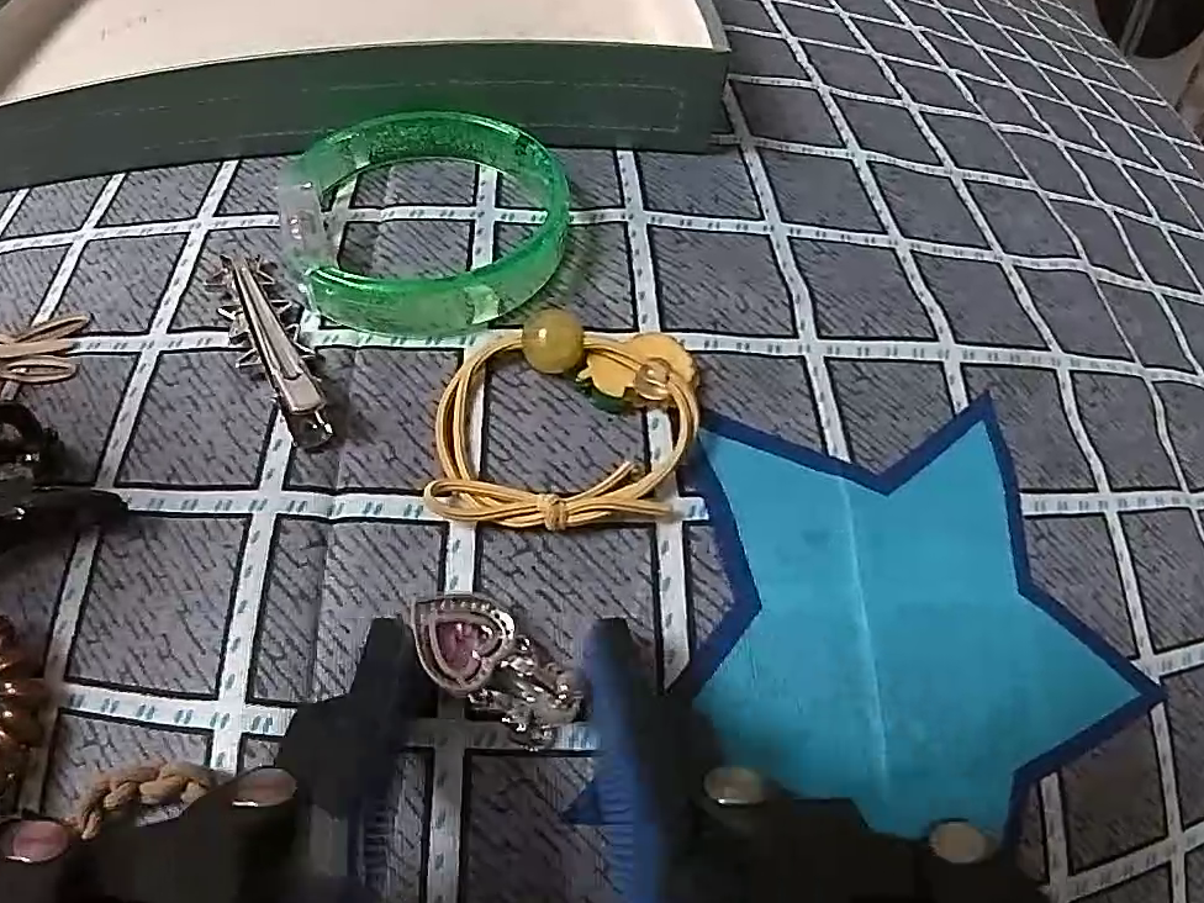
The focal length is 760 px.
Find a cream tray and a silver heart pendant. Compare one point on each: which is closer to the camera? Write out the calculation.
Cream tray: at (189, 32), depth ≈ 25.5 cm
Silver heart pendant: at (463, 634), depth ≈ 12.7 cm
Comparison: 12.7 < 25.5
Closer: silver heart pendant
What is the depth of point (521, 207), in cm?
19.3
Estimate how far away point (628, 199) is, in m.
0.193
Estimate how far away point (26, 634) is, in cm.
12.8
